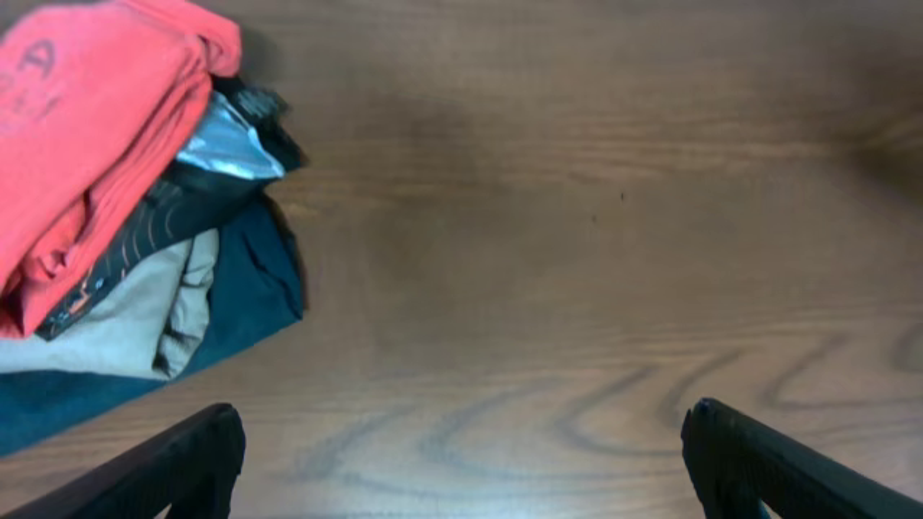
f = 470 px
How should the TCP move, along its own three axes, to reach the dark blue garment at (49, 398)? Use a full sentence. Shift 0.303 metres to the left, 0.168 metres down and 0.188 metres forward.
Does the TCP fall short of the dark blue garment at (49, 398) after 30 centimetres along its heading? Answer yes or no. No
